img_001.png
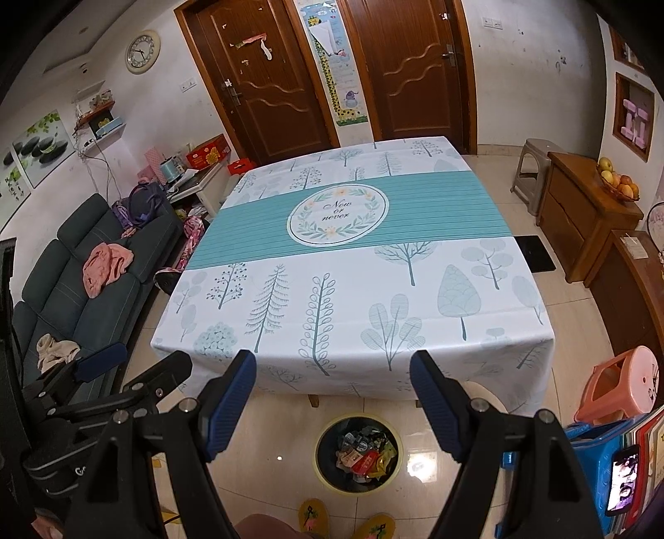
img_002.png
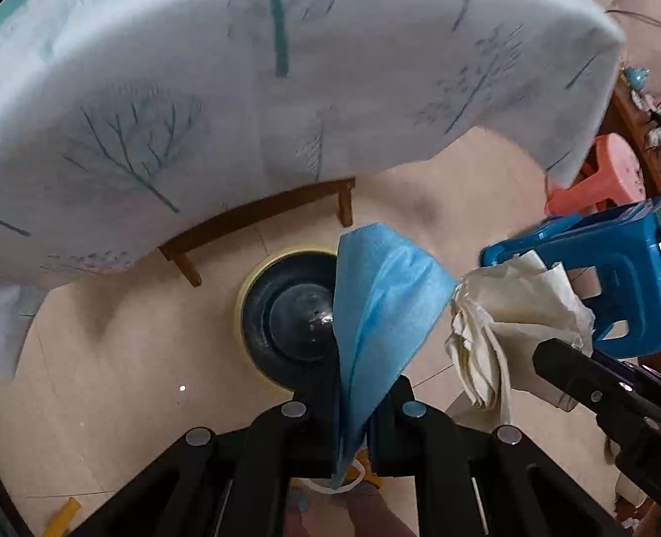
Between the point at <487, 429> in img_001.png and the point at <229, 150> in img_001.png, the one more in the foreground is the point at <487, 429> in img_001.png.
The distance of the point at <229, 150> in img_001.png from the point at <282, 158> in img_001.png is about 1.8ft.
